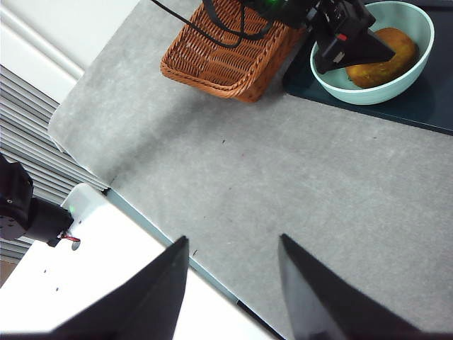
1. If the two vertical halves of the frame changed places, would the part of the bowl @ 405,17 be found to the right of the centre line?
no
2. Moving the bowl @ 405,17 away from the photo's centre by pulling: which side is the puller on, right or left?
right
